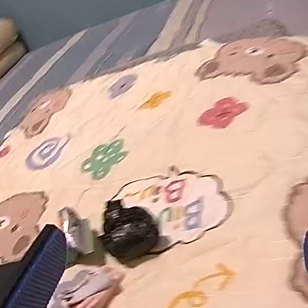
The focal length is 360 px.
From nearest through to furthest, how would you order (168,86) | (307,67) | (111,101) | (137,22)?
1. (307,67)
2. (168,86)
3. (111,101)
4. (137,22)

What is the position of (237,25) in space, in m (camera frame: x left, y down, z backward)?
(-0.246, -0.383, -1.008)

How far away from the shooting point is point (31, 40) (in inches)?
84.76

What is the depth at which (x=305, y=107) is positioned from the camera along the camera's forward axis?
0.508 metres

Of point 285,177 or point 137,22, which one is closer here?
point 285,177

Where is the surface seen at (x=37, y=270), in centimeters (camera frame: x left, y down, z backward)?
(3.6, 3.5, -10.2)

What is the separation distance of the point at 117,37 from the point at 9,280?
59.28 inches

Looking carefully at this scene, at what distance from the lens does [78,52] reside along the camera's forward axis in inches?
62.63

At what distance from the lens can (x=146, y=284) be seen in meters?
0.400

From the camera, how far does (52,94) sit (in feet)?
3.384

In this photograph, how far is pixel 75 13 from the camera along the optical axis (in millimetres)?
1938

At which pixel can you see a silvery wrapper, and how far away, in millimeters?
(78, 229), 474 millimeters

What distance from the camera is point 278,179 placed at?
0.424 metres

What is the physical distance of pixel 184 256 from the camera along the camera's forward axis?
0.408 metres

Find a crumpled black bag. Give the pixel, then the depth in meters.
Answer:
[129, 233], 0.430 meters

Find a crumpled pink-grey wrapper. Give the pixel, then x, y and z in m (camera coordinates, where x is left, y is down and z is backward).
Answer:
(82, 299), at (0.087, 0.173, -0.399)

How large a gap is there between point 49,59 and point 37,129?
93.5 centimetres

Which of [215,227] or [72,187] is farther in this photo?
[72,187]

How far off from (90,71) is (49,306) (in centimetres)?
97.2

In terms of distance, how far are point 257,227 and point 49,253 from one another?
0.316m
